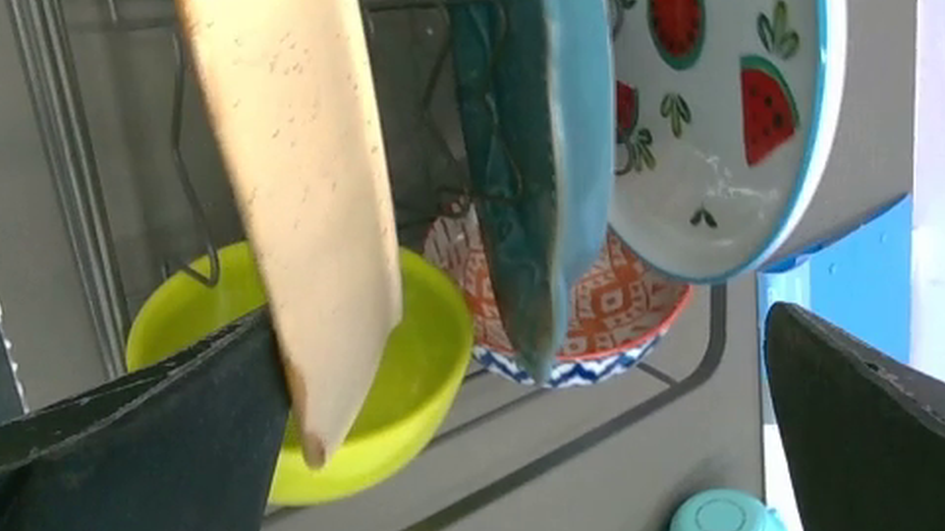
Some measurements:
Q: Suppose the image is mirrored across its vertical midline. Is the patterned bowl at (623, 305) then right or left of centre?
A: Left.
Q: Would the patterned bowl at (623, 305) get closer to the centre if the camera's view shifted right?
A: Yes.
